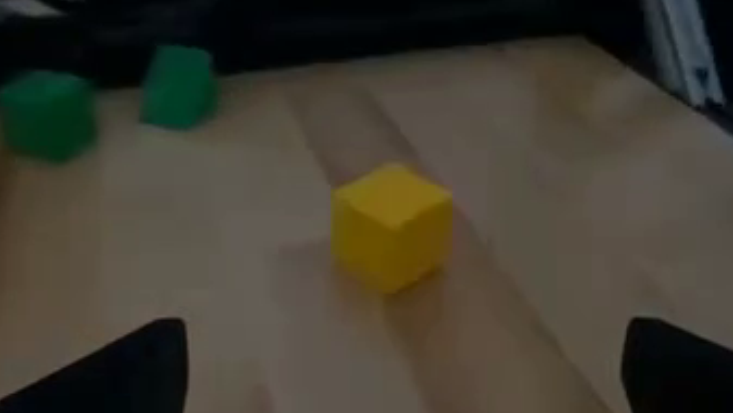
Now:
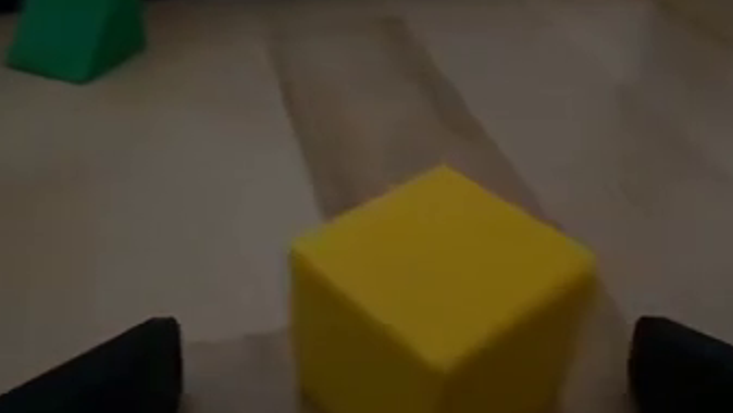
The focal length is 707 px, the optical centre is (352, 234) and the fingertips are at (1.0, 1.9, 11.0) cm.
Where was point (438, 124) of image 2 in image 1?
[389, 146]
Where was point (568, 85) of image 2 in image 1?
[466, 126]
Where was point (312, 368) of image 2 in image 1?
[340, 247]
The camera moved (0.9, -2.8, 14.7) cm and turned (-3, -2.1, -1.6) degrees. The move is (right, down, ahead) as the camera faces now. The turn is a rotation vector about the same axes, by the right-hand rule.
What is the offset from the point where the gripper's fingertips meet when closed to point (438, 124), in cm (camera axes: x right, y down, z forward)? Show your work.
Same point in image 1: (389, 146)
Lens distortion: small
Without the rotation = (389, 146) rotated by (3, 2.1, 1.6) degrees = (418, 109)
Parallax in x = 418 - 438 = -20 px
Pixels from centre = 418 - 352 = 66 px
Depth = (focal length × move right - pixels from centre × move ahead) / parallax = (707 × 0.9 - 66 × 14.7) / (-20) = (636.3 - 970.2) / (-20) = -333.9 / (-20) = 16.7 cm
Right of the camera = (x - centre x) × depth / focal length = (438 - 352) × 16.7 / 707 = 2.0 cm
Down from the camera = (y - centre y) × depth / focal length = (124 - 234) × 16.7 / 707 = -2.6 cm
Offset = (right, down, depth) - fingertips = (2.0, -2.6, 16.7) - (1.0, 1.9, 11.0) = (1.0, -4.5, 5.7) cm
Between the fingers? no
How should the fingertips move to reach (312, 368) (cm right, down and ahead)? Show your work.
Same point in image 1: (340, 247)
Lens distortion: small
Without the rotation = (340, 247) rotated by (3, 2.1, 1.6) degrees = (366, 210)
Parallax in y = 210 - 368 = -158 px
Pixels from centre = 210 - 234 = -24 px
Depth = (focal length × move down - pixels from centre × move ahead) / parallax = (707 × (-2.8) - (-24) × 14.7) / (-158) = (-1979.6 - (-352.8)) / (-158) = -1626.8 / (-158) = 10.3 cm
Right of the camera = (x - centre x) × depth / focal length = (312 - 352) × 10.3 / 707 = -0.6 cm
Down from the camera = (y - centre y) × depth / focal length = (368 - 234) × 10.3 / 707 = 2.0 cm
Offset = (right, down, depth) - fingertips = (-0.6, 2.0, 10.3) - (1.0, 1.9, 11.0) = (-1.6, 0.1, -0.7) cm
Between the fingers? yes
